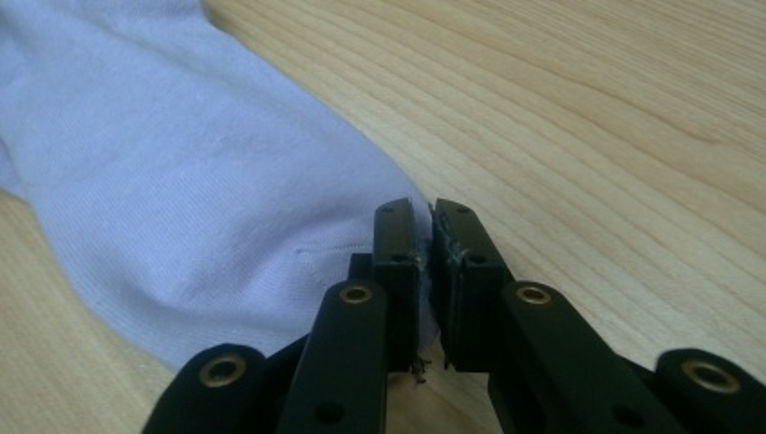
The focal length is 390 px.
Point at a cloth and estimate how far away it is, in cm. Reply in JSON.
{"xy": [201, 183], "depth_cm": 9.3}
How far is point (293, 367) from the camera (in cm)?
6.5
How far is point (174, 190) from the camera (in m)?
0.093
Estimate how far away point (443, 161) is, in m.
0.128
